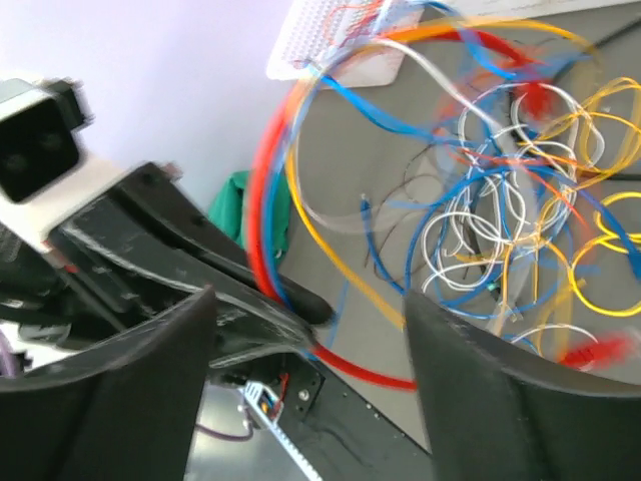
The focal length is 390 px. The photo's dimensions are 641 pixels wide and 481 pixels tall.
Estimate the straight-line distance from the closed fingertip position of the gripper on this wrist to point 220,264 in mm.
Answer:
54

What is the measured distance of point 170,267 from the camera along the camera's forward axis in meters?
0.176

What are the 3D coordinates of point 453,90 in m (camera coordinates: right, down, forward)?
(0.183, -0.210, 0.536)

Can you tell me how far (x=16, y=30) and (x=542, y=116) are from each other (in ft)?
2.315

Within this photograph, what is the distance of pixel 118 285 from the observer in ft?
0.607

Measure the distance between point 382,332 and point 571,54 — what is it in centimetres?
38.8

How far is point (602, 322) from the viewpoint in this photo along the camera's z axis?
34.3 cm

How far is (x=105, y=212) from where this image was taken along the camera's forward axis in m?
0.180

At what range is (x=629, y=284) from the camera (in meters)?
0.337

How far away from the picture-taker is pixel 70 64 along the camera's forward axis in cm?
59.6

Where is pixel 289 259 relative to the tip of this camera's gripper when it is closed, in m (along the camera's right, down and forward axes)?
(-0.048, 0.006, 0.526)

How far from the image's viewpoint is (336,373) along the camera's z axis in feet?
1.748

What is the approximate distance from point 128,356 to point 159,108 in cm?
70.3

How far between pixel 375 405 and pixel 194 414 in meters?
0.397

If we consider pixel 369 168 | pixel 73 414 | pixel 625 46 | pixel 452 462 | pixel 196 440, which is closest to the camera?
pixel 73 414

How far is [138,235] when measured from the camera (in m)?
0.180

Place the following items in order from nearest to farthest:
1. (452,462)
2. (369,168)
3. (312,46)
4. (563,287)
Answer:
(452,462) → (563,287) → (369,168) → (312,46)

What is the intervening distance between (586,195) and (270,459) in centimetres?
52.1

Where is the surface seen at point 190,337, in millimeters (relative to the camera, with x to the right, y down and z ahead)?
(-38, 28, 116)

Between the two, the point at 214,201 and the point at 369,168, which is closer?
the point at 369,168

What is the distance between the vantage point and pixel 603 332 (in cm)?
34.0

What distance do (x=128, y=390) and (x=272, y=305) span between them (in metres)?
0.091

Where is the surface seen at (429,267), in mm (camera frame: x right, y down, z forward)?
(133, 28, 480)

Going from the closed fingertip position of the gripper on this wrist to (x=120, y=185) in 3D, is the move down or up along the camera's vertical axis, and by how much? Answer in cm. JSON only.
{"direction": "up", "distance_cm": 4.8}

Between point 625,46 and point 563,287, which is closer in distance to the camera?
point 563,287

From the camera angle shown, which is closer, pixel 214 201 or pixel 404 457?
pixel 404 457

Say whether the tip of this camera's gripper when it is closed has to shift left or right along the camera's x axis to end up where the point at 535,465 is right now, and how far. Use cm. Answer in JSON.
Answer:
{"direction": "right", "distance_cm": 4.0}
